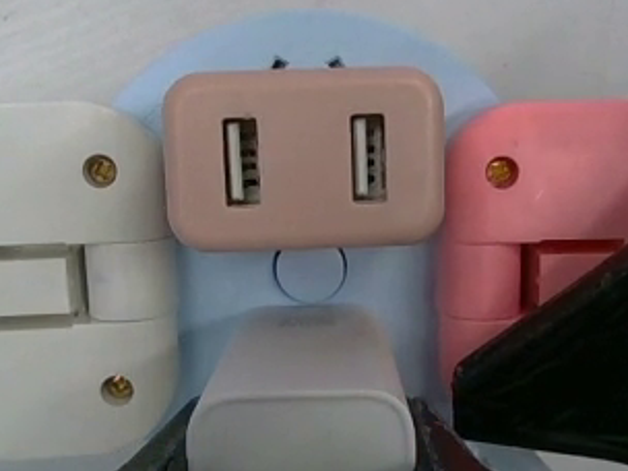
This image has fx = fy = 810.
In image terms, which way, left or right, should the gripper shift to go from the round blue socket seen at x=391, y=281 over to the tan socket cube seen at x=279, y=158?
Left
If detections are sorted by top-left-origin y in ascending order, which comes first, the tan socket cube seen at x=279, y=158 or the round blue socket?
The tan socket cube
If the image is revealed gradually from the bottom up, which of the tan socket cube seen at x=279, y=158 or the round blue socket appears first?
The round blue socket
Suppose the round blue socket stays put and the tan socket cube seen at x=279, y=158 is blown away from it. Would the tan socket cube seen at x=279, y=158 drift to the right in the photo?
No
